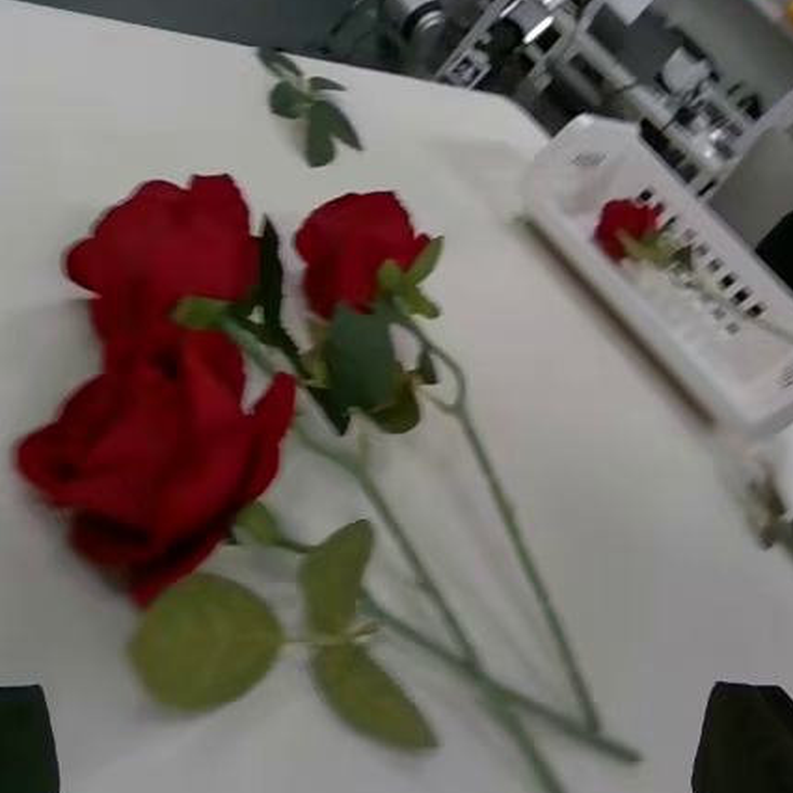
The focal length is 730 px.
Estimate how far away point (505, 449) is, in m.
0.468
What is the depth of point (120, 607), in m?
0.247
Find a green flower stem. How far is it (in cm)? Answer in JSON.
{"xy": [460, 404], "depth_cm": 46.1}
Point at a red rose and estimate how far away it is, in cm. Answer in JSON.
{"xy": [347, 246], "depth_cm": 40.1}
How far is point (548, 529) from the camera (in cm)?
44.0
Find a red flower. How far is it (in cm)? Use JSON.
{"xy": [617, 218], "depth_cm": 83.8}
